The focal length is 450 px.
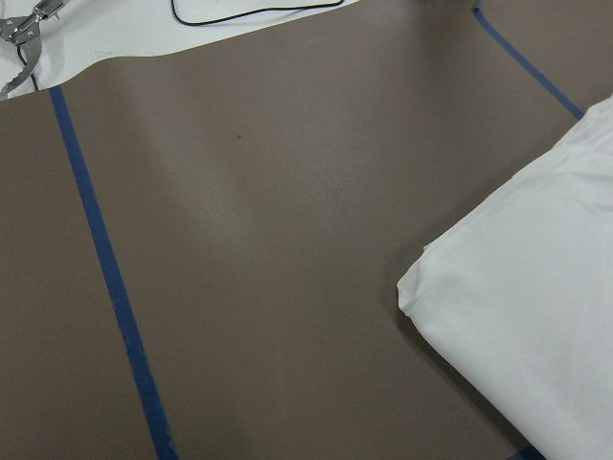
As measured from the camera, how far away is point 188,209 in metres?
0.320

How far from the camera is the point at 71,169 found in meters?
0.333

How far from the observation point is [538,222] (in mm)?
325

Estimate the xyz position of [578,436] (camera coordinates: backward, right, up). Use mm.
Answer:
(-252, 155, -116)

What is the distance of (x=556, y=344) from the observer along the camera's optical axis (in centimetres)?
27.9

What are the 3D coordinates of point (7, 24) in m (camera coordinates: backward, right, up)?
(-0.534, -0.363, 0.252)

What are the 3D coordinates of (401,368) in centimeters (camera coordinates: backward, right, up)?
(-27.0, 5.7, -8.2)

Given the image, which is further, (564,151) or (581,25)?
(581,25)

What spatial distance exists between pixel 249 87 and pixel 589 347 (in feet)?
1.045

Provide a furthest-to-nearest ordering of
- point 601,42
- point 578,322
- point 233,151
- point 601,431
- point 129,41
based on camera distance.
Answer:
point 129,41 → point 601,42 → point 233,151 → point 578,322 → point 601,431

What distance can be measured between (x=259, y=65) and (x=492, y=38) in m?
0.229

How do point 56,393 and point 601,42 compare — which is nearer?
point 56,393

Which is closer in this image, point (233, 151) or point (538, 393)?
point (538, 393)

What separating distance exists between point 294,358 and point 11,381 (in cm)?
16.5

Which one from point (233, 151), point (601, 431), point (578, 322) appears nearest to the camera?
point (601, 431)

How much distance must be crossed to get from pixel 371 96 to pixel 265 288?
19.8 centimetres

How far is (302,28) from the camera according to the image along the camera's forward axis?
16.80 inches

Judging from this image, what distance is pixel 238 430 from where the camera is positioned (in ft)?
0.816

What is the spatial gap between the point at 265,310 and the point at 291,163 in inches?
4.77

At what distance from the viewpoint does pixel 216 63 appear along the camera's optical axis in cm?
39.7

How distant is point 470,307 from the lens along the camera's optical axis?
290 mm

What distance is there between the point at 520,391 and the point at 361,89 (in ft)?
0.868

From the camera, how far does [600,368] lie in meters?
0.273
